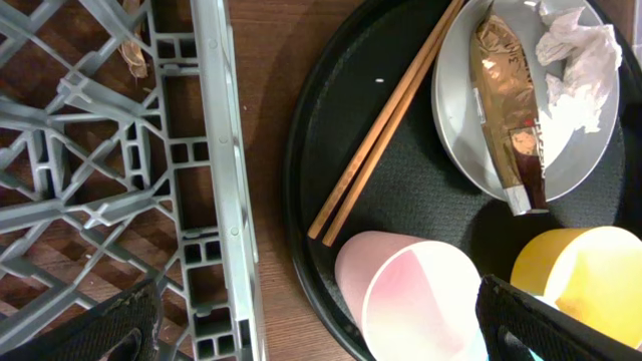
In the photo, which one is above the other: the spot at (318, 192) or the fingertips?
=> the spot at (318, 192)
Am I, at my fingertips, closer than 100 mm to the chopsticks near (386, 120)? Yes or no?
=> no
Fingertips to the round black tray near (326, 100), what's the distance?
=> approx. 182 mm
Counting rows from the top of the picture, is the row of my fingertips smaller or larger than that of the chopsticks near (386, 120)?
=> larger
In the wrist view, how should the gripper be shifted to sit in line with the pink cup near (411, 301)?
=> 58 mm to the right and 88 mm down
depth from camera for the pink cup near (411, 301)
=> approx. 208 mm
